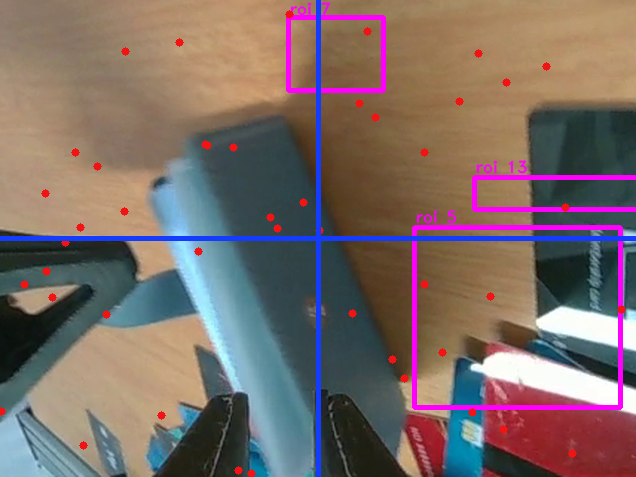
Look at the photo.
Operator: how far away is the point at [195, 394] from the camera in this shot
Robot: 33.6 centimetres
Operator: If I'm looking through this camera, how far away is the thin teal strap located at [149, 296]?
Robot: 27.2 centimetres
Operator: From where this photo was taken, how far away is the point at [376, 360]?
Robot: 19.9 centimetres
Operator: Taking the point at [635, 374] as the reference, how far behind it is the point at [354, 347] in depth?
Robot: 4.2 centimetres
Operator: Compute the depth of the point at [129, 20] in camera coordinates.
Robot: 23.0 centimetres
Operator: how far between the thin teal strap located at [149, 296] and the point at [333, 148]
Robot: 13.3 centimetres
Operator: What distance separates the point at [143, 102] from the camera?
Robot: 24.9 centimetres
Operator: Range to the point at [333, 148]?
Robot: 18.6 centimetres
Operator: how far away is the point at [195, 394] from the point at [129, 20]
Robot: 20.8 centimetres
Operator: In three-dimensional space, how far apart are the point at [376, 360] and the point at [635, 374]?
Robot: 7.8 centimetres
